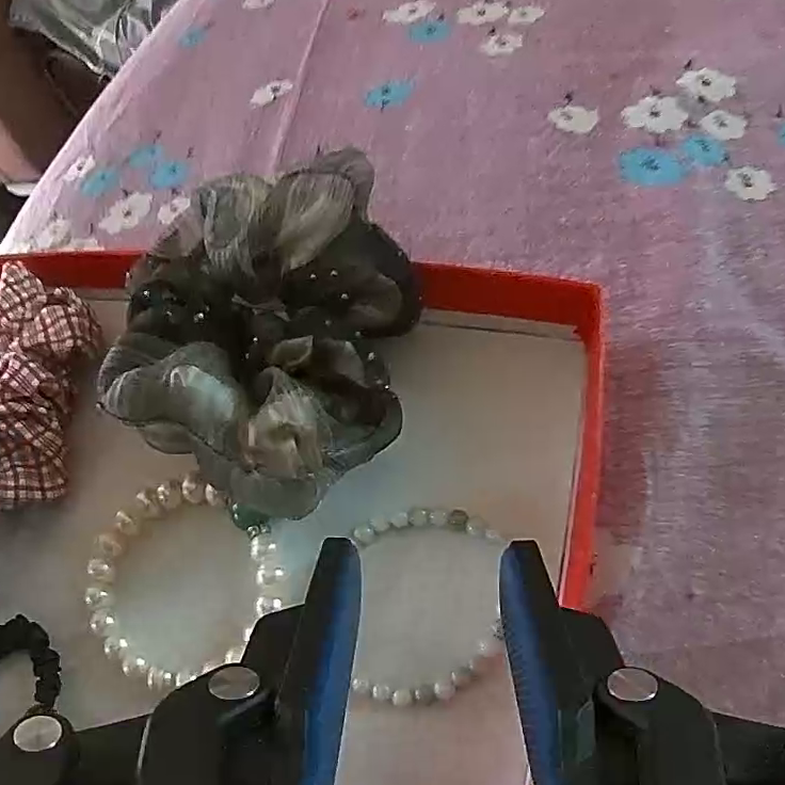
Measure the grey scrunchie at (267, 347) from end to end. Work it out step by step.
Physical span ≈ 8.3 cm
Endpoints: (176, 454), (372, 221)
Apparent span = √((372 − 176)² + (454 − 221)²) = 304 px
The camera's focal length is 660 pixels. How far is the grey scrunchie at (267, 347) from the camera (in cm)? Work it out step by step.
Depth = focal length × physical span / apparent span = 660 × 8.3 / 304 = 18.0 cm
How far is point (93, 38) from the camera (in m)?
1.203
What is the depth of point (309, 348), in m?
0.170
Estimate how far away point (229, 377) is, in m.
0.167
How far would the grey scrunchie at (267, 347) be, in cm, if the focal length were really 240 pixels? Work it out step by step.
Depth = focal length × physical span / apparent span = 240 × 8.3 / 304 = 6.6 cm
